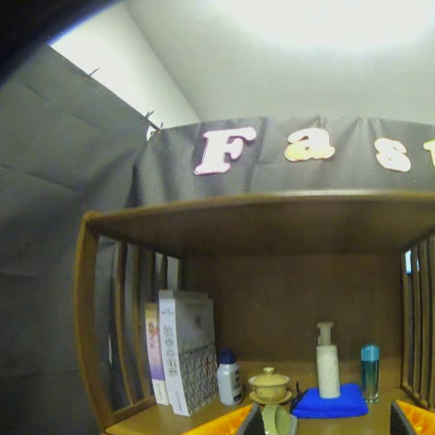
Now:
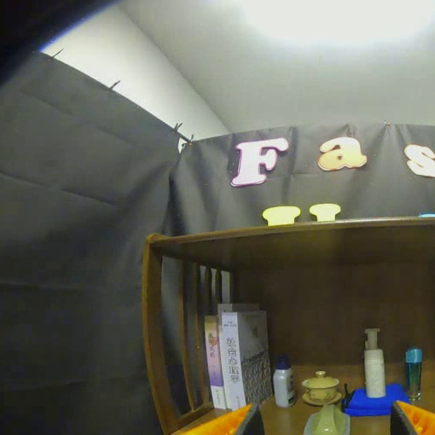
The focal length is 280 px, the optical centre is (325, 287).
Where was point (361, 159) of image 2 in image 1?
[329, 150]
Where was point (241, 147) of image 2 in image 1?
[208, 135]
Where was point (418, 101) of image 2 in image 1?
[395, 98]
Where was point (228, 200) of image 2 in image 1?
[189, 189]
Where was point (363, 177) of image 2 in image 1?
[330, 169]
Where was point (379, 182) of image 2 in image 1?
[346, 174]
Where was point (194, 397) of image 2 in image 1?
[133, 391]
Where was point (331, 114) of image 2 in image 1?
[304, 106]
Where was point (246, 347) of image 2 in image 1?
[185, 338]
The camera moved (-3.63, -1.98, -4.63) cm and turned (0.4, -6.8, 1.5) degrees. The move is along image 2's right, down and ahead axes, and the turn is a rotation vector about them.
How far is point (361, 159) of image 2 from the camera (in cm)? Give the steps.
Same point in image 1: (329, 150)
Lens distortion: too large to triangulate
Estimated depth ≈ 123.0 cm
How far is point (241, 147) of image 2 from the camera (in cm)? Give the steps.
Same point in image 1: (208, 135)
Lens distortion: too large to triangulate
Estimated depth ≈ 124.7 cm
